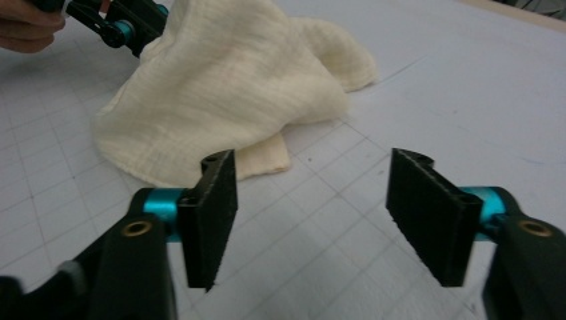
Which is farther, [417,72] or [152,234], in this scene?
[417,72]

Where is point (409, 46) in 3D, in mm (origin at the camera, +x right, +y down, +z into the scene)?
(123, -111, 281)

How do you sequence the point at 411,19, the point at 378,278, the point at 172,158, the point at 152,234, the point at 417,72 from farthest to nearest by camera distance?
the point at 411,19 → the point at 417,72 → the point at 172,158 → the point at 378,278 → the point at 152,234

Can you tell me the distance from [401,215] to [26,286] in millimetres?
173

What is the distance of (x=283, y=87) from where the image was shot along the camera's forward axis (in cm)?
17.2

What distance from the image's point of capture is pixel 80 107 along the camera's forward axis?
0.230m

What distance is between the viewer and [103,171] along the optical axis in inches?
7.33

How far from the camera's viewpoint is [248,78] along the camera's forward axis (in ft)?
0.530

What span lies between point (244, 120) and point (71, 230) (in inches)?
4.46

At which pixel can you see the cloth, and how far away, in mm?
(219,80), 159 mm

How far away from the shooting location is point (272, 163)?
186 millimetres

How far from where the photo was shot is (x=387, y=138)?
0.200 meters

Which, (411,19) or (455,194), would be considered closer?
(455,194)

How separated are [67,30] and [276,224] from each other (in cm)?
34.1

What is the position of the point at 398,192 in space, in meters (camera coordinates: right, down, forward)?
(0.041, 0.012, 0.102)

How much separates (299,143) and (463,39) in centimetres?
22.0

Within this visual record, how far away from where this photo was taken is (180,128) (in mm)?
172

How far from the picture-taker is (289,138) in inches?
7.95
